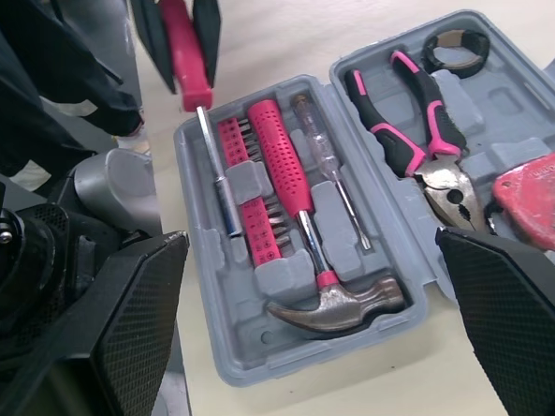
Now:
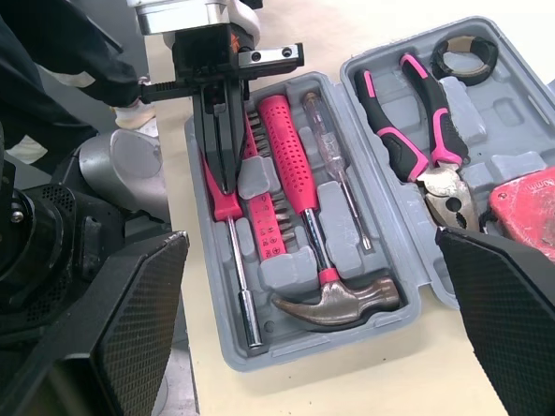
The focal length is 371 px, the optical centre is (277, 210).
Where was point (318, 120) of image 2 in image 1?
[309, 121]
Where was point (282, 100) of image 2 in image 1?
[271, 105]
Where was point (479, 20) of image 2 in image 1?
[467, 13]
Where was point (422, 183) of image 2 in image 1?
[420, 177]
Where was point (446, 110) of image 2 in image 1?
[441, 102]
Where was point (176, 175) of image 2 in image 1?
[168, 187]
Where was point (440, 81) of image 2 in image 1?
[432, 75]
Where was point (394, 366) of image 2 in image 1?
[403, 374]
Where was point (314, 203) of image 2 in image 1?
[309, 205]
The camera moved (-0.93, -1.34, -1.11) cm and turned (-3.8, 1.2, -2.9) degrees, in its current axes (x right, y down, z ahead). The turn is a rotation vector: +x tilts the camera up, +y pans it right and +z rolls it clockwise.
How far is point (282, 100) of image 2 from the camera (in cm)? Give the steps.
Same point in image 1: (271, 105)
Lens distortion: small
Corrected for the turn = (271, 105) rotated by (3.8, -1.2, 2.9) degrees = (269, 77)
Shift in y = 77 - 100 = -23 px
Pixels from centre = 77 - 210 = -133 px
Depth = (focal length · move down - pixels from centre · move ahead) / shift = (371 · (-1.34) - (-133) · (-1.11)) / (-23) = (-497.14 - 147.63) / (-23) = -644.77 / (-23) = 28.0 cm
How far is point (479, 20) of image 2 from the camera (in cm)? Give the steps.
Same point in image 1: (467, 13)
Lens distortion: small
Corrected for the turn = (467, 13) rotated by (3.8, -1.2, 2.9) degrees = (475, -7)
Shift in y = -7 - 20 = -27 px
Pixels from centre = -7 - 210 = -217 px
Depth = (focal length · move down - pixels from centre · move ahead) / shift = (371 · (-1.34) - (-217) · (-1.11)) / (-27) = (-497.14 - 240.87) / (-27) = -738.01 / (-27) = 27.3 cm
